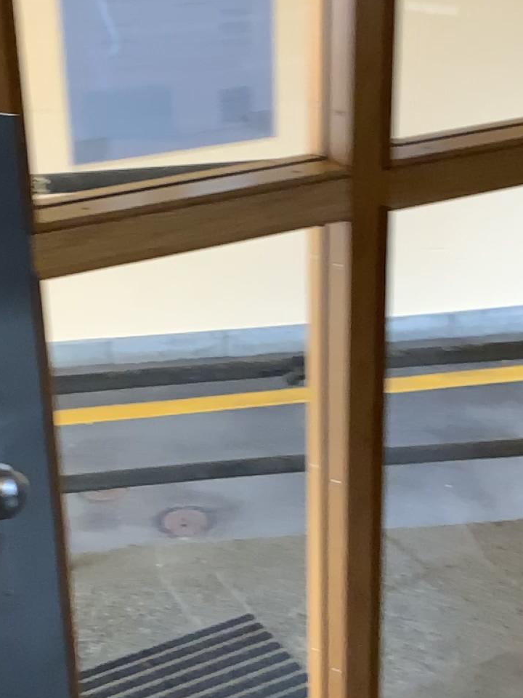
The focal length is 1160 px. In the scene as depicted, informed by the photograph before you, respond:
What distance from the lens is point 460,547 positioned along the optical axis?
9.07 feet

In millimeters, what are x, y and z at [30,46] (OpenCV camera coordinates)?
(-195, -257, 969)

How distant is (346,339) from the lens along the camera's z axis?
1211 mm

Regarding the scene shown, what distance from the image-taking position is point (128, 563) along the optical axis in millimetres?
2756

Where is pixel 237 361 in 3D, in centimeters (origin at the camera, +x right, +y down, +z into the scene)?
(-5, 3, 257)

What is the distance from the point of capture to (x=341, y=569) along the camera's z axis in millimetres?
1316

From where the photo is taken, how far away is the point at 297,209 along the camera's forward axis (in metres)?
1.11

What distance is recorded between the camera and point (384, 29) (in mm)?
1108

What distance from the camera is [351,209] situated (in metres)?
1.15

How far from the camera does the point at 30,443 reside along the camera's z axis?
1033 mm

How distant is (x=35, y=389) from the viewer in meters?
1.03

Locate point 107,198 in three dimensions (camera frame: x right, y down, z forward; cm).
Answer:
(-14, -14, 104)
